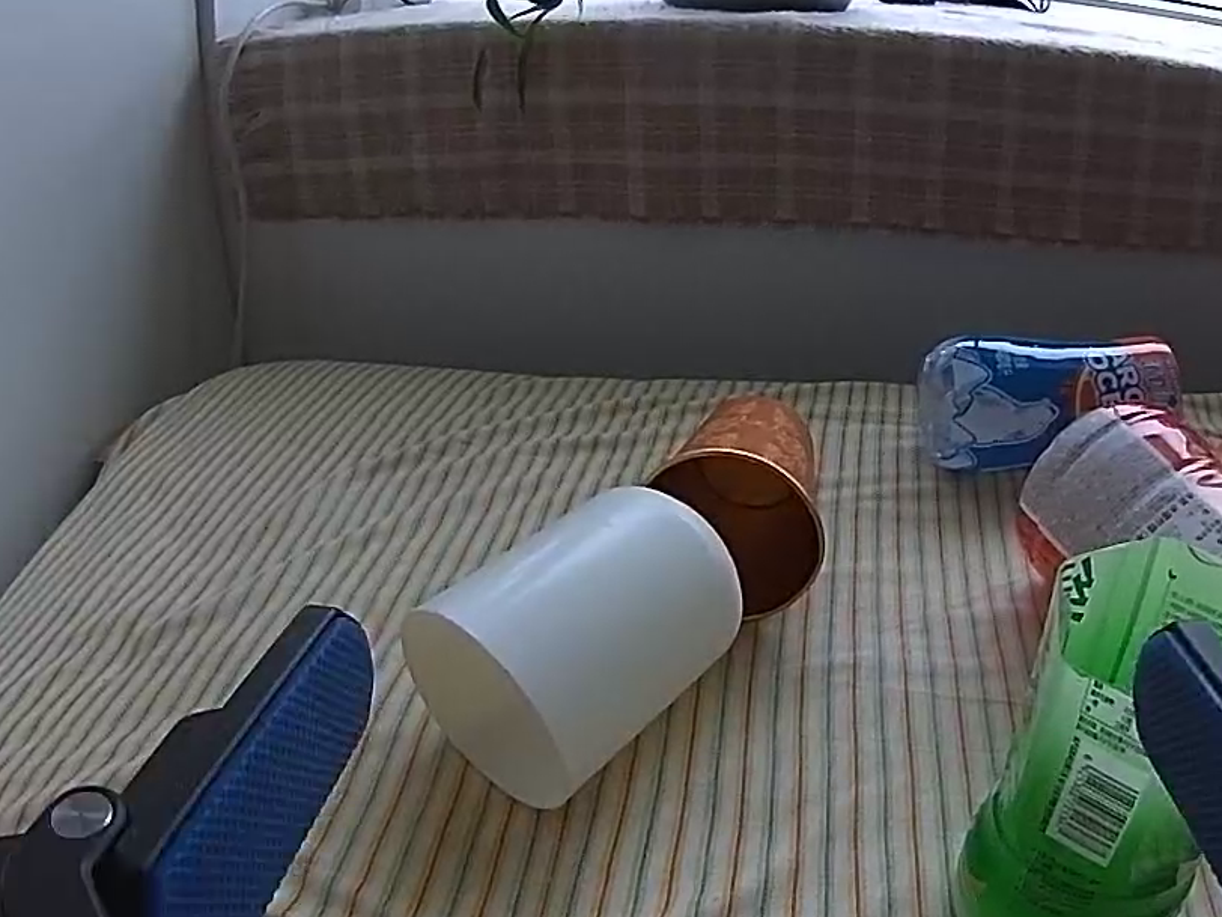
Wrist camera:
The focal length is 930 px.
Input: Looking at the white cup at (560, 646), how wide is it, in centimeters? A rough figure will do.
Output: ~7 cm
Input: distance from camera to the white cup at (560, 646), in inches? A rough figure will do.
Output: ~10 in
